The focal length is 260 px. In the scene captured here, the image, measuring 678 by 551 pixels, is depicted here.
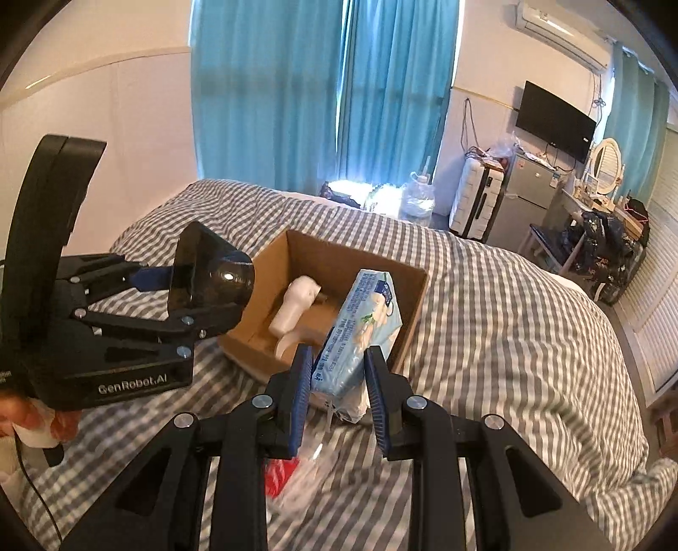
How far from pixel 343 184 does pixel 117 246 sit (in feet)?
6.88

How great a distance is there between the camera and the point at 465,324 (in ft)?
1.17

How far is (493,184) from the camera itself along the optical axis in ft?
4.84

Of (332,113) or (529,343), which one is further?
(332,113)

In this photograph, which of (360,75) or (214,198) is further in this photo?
(360,75)

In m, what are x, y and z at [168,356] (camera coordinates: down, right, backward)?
(0.031, -0.074, -0.093)

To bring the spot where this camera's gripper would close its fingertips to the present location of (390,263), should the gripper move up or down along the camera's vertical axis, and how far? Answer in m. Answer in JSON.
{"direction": "up", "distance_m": 0.064}

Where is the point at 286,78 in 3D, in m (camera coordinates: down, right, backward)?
(-1.211, -0.308, -1.158)

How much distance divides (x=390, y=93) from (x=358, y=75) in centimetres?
32.5

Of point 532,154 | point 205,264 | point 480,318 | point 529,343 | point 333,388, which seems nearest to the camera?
point 333,388

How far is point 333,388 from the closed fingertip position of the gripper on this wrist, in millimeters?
23

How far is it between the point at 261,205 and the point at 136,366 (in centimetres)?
60.2

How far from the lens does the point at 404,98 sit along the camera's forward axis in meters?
1.72

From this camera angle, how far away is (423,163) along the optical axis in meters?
2.04

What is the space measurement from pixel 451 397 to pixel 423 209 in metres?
1.52

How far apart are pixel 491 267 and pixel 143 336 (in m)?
0.50

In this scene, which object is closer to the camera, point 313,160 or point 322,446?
point 322,446

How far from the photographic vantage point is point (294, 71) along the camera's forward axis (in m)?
1.19

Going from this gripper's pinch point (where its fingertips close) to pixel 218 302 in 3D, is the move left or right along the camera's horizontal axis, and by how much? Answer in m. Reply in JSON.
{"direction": "left", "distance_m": 0.079}

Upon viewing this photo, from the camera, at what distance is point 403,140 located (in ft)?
6.47

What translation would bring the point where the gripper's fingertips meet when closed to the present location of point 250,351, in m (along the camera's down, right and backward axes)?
(0.032, -0.091, -0.120)

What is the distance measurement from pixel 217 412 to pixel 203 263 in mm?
217

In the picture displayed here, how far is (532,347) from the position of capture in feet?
0.89

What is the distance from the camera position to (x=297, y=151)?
1.59 meters

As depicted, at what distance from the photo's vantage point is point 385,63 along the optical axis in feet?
5.15

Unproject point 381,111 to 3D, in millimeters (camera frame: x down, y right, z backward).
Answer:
(-1486, 364, -1864)

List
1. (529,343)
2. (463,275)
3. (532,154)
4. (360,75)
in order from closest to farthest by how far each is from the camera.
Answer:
(529,343)
(463,275)
(532,154)
(360,75)
